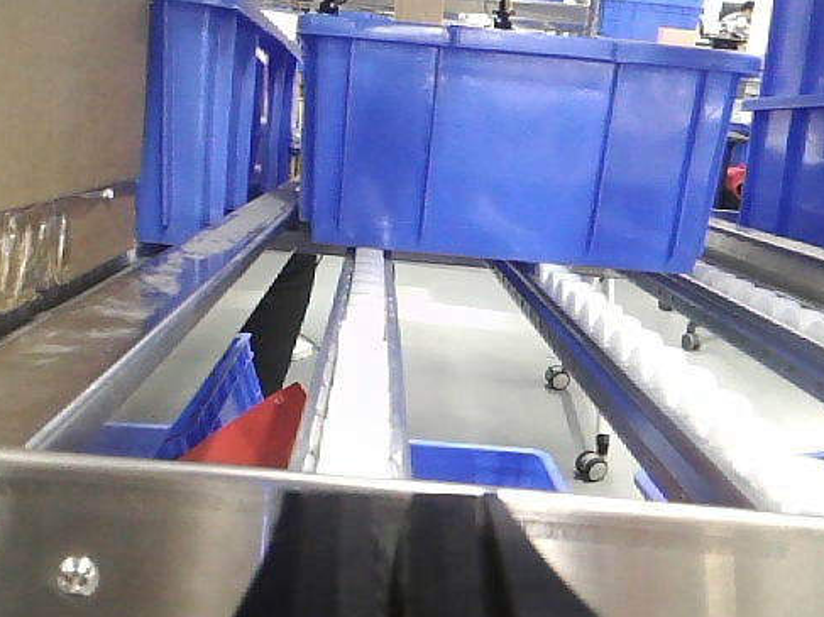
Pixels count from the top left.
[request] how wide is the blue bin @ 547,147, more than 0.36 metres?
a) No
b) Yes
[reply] a
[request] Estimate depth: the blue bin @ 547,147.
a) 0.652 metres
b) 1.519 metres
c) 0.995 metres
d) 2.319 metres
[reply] a
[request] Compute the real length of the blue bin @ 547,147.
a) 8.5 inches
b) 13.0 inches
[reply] b
